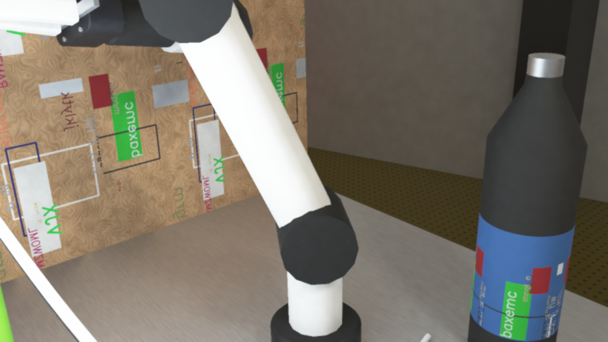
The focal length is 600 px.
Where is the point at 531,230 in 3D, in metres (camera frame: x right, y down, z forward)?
(0.207, 0.054, 0.542)

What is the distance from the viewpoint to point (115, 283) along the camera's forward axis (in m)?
0.775

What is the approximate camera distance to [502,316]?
584mm

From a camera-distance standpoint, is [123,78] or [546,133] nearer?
[546,133]

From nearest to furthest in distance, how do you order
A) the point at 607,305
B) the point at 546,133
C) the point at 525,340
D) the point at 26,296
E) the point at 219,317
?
1. the point at 546,133
2. the point at 525,340
3. the point at 219,317
4. the point at 26,296
5. the point at 607,305

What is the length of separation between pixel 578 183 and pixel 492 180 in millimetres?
74

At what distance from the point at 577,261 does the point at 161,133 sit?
214.8 centimetres

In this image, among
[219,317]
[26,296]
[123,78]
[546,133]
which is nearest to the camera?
[546,133]

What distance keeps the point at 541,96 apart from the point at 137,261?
0.566 m

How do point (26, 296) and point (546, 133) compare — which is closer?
point (546, 133)

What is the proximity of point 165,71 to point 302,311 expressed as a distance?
0.429 meters

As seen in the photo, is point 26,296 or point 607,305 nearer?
point 26,296

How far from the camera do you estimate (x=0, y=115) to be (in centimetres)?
72.6

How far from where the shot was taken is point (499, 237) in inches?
22.08

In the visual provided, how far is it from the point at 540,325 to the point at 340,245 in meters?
0.212

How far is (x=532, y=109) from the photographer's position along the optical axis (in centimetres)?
52.4

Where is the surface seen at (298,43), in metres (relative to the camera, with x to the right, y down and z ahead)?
(-0.010, -0.214, 1.001)

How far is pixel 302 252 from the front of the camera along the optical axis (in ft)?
1.827

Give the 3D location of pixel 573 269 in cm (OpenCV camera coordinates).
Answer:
(109.8, 40.2, 242.9)

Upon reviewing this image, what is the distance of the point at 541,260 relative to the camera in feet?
1.811

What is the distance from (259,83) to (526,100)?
0.236 meters

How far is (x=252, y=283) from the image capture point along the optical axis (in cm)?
76.6

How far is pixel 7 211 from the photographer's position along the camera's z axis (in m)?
0.761
